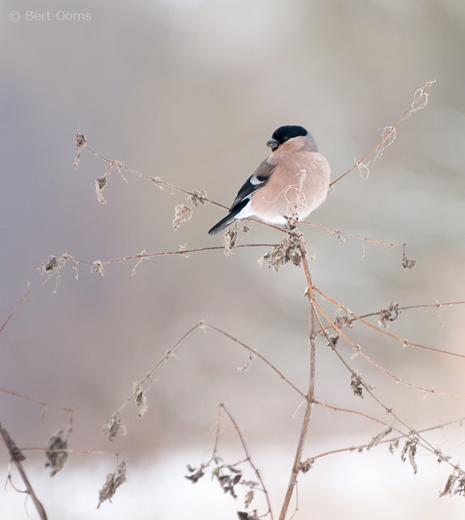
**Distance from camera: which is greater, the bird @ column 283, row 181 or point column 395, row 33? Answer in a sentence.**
Point column 395, row 33 is further.

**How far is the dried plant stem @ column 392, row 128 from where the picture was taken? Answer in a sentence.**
It's roughly 0.52 m from the lens.

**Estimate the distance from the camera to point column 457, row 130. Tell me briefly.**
0.98 m or so.

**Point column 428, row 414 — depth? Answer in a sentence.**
It's roughly 1.04 m from the lens.

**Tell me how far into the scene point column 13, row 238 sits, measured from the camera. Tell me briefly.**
1.06 m from the camera.

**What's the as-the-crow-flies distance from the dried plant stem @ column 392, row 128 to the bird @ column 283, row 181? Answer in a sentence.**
I get 0.20 m.

